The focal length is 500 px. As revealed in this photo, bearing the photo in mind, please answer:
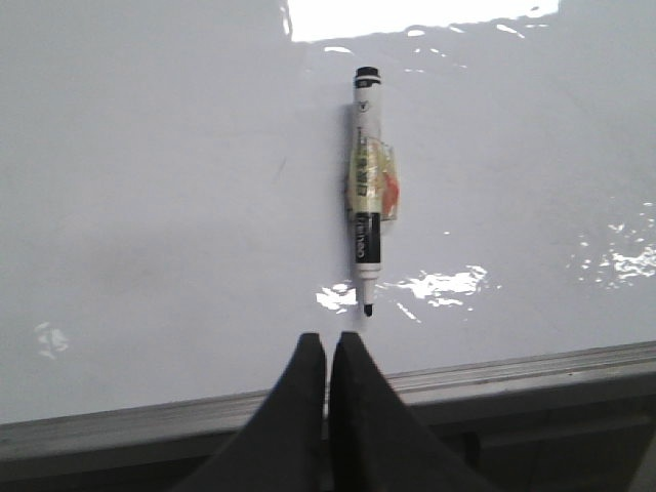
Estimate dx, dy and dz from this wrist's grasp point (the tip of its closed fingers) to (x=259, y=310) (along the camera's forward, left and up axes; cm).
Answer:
(17.1, 3.9, -1.5)

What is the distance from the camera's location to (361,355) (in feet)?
0.328

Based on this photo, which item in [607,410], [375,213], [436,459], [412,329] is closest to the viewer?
[436,459]

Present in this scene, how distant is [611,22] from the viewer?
1.044ft

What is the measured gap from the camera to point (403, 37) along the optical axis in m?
0.308

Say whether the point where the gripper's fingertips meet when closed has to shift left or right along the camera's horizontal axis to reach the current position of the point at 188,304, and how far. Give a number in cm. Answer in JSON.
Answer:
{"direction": "left", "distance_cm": 7.9}

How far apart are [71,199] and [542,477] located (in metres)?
0.438

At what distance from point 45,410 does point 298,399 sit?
0.252m

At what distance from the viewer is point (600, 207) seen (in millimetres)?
311

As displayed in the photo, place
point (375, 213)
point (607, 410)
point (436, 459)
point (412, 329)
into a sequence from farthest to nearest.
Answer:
1. point (607, 410)
2. point (412, 329)
3. point (375, 213)
4. point (436, 459)

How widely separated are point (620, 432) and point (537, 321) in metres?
0.195

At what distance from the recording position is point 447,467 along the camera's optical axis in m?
0.066

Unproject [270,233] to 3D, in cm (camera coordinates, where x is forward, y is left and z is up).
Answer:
(29.2, 3.4, -0.4)

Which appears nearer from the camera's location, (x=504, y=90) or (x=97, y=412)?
(x=97, y=412)

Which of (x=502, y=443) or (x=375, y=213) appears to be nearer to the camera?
(x=375, y=213)

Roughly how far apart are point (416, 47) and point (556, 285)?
166mm

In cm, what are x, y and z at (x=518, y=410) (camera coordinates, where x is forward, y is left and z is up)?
(30.6, -11.4, -11.1)

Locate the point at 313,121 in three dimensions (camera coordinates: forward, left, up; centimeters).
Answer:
(29.9, 0.9, 6.2)

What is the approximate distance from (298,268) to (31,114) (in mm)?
174

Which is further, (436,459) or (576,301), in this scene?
(576,301)

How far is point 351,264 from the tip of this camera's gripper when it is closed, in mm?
178

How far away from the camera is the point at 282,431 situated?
74 millimetres

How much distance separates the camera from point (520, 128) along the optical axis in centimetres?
30.9

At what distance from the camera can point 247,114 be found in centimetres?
29.6

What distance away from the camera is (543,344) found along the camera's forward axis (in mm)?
300

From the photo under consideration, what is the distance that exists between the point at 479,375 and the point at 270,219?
150mm

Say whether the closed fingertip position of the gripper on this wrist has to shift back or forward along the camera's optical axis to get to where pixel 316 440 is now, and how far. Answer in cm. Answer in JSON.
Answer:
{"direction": "back", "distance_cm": 4.3}
